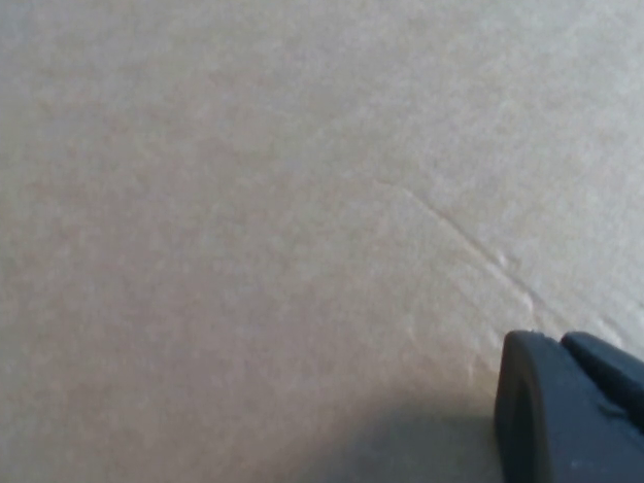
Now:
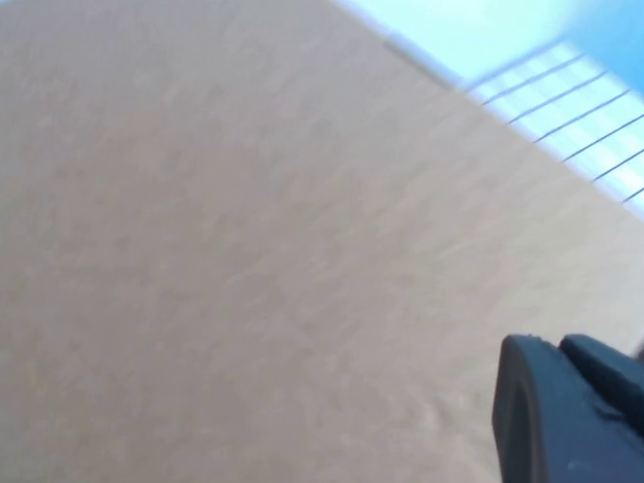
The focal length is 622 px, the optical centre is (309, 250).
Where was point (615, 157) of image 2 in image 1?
out of view
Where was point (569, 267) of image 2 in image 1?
out of view
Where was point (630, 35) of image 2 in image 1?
out of view
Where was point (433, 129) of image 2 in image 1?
out of view
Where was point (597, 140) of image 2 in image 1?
out of view
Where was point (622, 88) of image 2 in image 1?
out of view
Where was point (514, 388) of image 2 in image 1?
on the gripper
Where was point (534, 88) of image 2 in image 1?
out of view
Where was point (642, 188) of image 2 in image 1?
out of view
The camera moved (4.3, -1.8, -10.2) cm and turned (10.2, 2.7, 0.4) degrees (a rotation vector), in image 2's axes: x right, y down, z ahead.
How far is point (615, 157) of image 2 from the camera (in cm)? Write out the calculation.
Match in image 1: out of view, so can't triangulate
Depth ≈ 81.2 cm
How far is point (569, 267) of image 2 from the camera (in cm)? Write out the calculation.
Match in image 1: out of view, so can't triangulate
Depth ≈ 32.5 cm
